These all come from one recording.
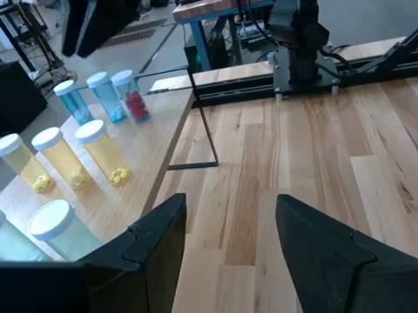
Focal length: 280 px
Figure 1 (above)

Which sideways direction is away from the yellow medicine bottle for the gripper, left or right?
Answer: right
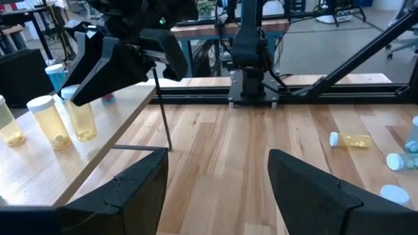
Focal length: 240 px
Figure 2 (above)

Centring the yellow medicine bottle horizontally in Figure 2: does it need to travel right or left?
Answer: right
